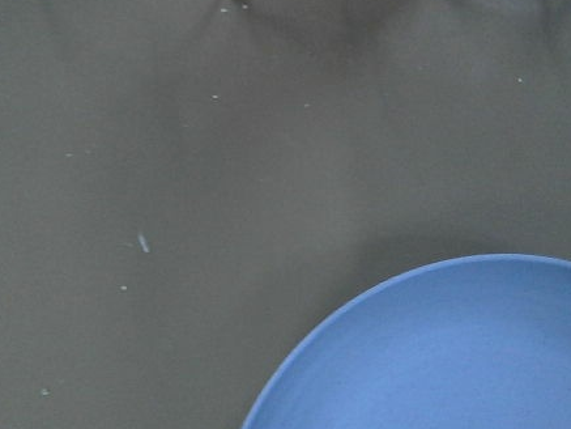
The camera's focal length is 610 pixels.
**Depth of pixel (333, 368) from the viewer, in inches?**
Somewhere near 9.8 inches.

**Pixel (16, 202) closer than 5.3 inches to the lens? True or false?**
false

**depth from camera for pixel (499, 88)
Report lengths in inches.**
Depth: 11.0 inches.

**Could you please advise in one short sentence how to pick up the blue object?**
Grip it gently by its rim and keep it level as you lift.

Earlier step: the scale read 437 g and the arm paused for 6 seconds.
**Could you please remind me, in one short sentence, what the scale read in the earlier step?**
The scale read 437 g.

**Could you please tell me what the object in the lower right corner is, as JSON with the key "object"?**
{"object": "plate or shallow bowl"}

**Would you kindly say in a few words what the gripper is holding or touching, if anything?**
Nothing that can be seen

